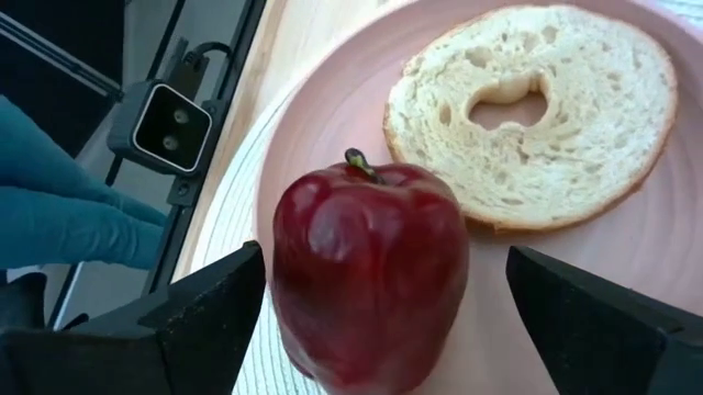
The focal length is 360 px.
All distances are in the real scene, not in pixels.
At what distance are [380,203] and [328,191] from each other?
0.051ft

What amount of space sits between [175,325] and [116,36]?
2.98 metres

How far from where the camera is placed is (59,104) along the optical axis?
6.274 feet

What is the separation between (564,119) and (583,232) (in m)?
0.05

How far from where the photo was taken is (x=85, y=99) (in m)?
2.04

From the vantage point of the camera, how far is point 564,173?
13.7 cm

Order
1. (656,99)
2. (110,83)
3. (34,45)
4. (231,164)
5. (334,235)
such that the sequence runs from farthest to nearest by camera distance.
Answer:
1. (110,83)
2. (34,45)
3. (231,164)
4. (656,99)
5. (334,235)

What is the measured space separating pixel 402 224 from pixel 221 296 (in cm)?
5.0

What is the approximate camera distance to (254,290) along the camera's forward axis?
9.4 cm

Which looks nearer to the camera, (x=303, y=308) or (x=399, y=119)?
(x=303, y=308)

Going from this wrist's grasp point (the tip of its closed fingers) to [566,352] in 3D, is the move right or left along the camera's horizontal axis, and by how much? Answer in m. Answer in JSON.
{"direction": "right", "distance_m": 0.038}

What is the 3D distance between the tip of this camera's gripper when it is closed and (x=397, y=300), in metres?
0.01

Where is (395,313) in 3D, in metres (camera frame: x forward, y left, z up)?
(0.103, -0.013, -0.033)

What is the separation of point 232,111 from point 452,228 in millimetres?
211

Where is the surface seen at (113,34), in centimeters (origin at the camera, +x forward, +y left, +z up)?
(233.5, 158.3, 109.6)

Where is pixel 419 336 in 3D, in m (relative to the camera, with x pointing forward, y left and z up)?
(0.111, -0.021, -0.043)

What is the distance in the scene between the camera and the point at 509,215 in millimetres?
139

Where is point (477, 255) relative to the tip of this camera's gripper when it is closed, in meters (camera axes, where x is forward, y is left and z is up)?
(0.045, -0.044, -0.006)

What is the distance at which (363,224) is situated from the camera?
0.10 m

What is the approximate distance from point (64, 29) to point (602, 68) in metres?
2.75

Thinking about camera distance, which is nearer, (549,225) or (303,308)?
(303,308)

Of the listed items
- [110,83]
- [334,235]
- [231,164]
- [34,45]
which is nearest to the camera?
[334,235]

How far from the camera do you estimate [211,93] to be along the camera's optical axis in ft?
0.87

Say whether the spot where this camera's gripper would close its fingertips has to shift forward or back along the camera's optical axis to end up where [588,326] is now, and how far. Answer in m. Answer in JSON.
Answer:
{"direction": "back", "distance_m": 0.036}

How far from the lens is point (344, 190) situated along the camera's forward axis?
103 mm

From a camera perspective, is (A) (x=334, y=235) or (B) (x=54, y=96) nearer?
(A) (x=334, y=235)

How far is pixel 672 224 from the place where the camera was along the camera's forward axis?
134mm
